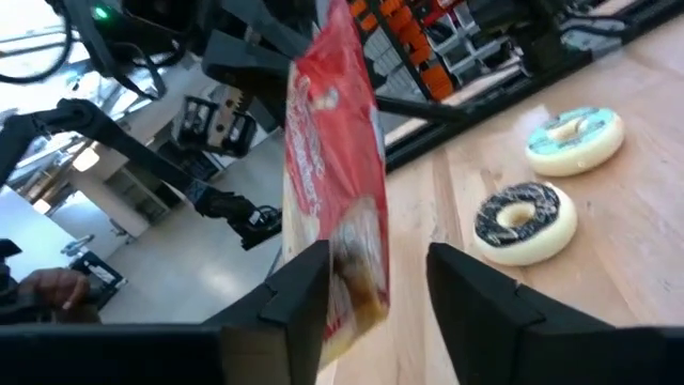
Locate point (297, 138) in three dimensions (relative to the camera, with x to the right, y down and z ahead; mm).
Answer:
(-20, -24, 151)

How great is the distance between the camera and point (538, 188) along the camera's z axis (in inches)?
11.60

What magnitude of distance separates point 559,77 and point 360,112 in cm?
45.6

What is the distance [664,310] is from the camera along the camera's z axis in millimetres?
198

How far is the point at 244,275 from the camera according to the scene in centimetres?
293.6

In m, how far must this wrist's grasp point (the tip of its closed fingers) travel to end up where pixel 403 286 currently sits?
0.261

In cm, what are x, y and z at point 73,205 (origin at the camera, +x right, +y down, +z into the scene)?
(-332.8, 14.0, 422.1)

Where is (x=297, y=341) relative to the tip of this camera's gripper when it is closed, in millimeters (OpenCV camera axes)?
(-19, 10, -43)

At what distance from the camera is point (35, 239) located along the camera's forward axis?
3871 mm

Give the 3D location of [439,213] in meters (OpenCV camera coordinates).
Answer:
(0.115, 0.022, 0.411)

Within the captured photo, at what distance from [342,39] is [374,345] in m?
0.268

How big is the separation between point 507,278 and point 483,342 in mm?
15

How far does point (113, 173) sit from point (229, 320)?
5.365 m

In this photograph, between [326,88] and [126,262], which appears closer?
[326,88]

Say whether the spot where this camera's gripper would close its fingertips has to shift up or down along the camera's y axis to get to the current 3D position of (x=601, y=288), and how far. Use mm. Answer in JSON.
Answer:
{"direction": "down", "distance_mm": 44}

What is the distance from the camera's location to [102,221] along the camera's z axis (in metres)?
4.379

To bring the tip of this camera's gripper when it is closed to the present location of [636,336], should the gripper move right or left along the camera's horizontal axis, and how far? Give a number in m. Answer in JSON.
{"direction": "right", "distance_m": 0.022}

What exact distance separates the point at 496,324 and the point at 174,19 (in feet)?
0.853

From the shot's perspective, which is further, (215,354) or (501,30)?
(501,30)

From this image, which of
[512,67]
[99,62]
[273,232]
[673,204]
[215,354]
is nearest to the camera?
[215,354]

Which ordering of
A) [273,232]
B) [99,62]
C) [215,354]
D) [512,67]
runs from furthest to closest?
[273,232] → [512,67] → [99,62] → [215,354]

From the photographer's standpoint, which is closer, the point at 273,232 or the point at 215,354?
the point at 215,354

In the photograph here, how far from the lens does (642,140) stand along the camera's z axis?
301mm

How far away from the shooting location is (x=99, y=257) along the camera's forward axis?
4279mm

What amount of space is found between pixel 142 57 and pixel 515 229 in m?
0.330

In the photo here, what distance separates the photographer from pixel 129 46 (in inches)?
10.48

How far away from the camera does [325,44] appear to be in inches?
6.09
